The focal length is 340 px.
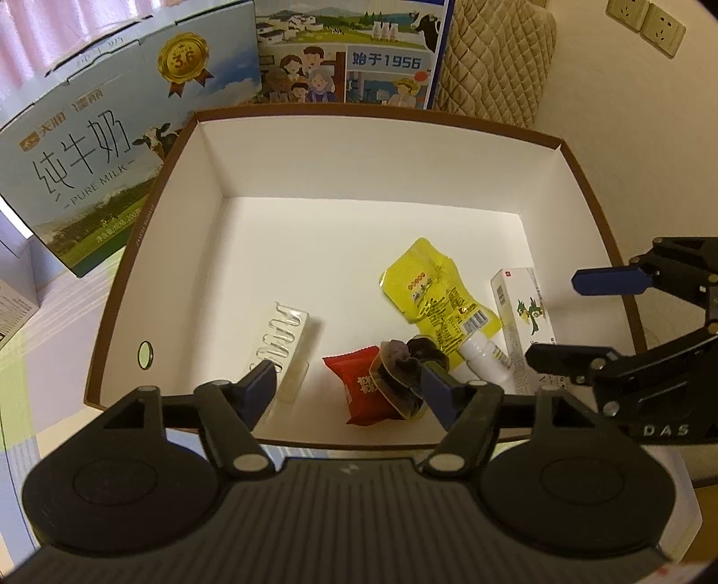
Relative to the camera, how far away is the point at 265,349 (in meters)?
0.224

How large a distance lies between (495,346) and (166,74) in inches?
13.97

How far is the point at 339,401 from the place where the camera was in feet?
0.822

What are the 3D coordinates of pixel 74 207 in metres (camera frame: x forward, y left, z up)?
(0.228, 0.259, 0.074)

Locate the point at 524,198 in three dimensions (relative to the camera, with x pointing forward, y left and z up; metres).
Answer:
(0.321, -0.190, 0.096)

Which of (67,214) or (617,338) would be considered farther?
(67,214)

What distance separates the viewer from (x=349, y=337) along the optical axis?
27.7cm

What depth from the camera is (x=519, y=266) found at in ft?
1.039

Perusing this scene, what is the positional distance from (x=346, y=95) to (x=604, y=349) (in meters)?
0.364

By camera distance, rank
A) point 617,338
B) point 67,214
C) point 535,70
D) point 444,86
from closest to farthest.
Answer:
point 617,338, point 67,214, point 444,86, point 535,70

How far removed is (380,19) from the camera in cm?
26.1

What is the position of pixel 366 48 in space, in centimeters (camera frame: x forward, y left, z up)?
(29.4, -1.7, 25.5)

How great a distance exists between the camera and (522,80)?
1.766 feet

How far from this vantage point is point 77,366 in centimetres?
24.3

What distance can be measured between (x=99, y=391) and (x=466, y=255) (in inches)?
12.74

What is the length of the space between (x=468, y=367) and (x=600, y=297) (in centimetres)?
12.4

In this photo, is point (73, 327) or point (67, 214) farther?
point (73, 327)

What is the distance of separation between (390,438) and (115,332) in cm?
20.5

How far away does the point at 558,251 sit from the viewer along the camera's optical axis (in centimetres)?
27.1

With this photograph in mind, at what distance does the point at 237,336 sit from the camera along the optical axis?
272 mm

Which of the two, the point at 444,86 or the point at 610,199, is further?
the point at 610,199

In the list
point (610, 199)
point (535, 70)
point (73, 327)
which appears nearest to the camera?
point (73, 327)

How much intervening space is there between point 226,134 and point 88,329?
23.9 centimetres
